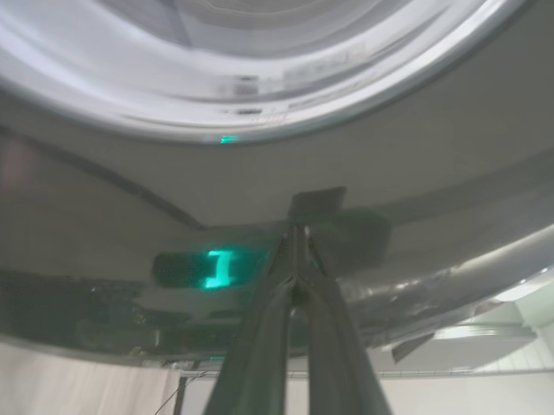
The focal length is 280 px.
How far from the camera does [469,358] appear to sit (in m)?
0.91

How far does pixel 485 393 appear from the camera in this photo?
3.196 feet

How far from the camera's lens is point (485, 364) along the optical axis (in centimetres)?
96.3

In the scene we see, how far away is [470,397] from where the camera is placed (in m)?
0.98

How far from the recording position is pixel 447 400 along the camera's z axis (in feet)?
3.24

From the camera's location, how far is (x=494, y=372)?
3.298ft
